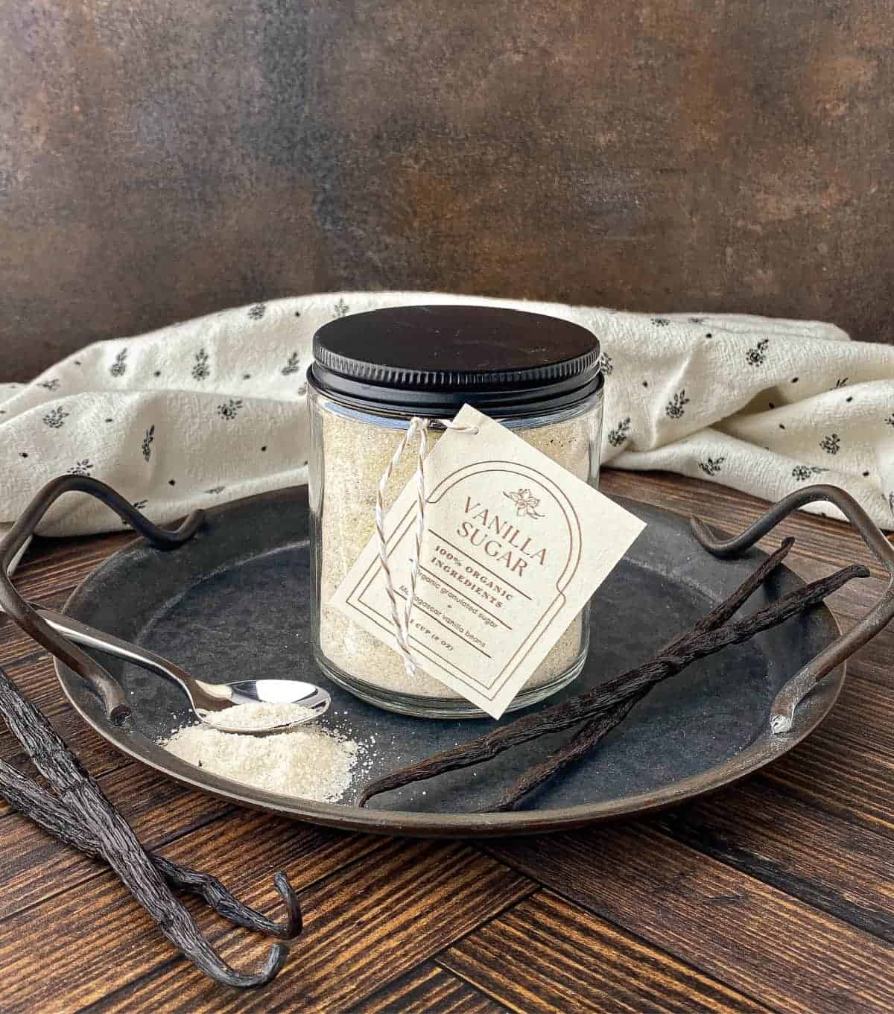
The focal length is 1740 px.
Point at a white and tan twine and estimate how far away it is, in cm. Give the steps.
Location: (415, 558)
Opposite edges: (407, 673), (419, 416)
Apparent size = sqrt((419 - 407)^2 + (673 - 416)^2) = 257 px
Real size: about 6.2 cm
Depth = focal length * real size / apparent size = 1740 * 6.2 / 257 = 42.0 cm
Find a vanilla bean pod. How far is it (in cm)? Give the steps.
Location: (614, 687)
Opposite edges: (359, 804), (866, 573)
Apparent size = sqrt((866 - 359)^2 + (804 - 573)^2) = 557 px
Real size: about 13.7 cm
Depth = focal length * real size / apparent size = 1740 * 13.7 / 557 = 42.8 cm
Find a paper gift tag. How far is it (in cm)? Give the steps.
Location: (489, 559)
Opposite edges: (416, 660), (559, 466)
Apparent size = sqrt((559 - 416)^2 + (660 - 466)^2) = 241 px
Real size: about 5.8 cm
Depth = focal length * real size / apparent size = 1740 * 5.8 / 241 = 41.9 cm
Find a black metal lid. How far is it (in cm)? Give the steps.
Location: (456, 361)
Opposite edges: (314, 357), (598, 363)
Apparent size = sqrt((598 - 314)^2 + (363 - 357)^2) = 284 px
Real size: about 6.8 cm
Depth = focal length * real size / apparent size = 1740 * 6.8 / 284 = 41.7 cm
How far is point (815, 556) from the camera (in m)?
0.57
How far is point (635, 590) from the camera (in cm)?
52.1
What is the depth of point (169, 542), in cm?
52.1
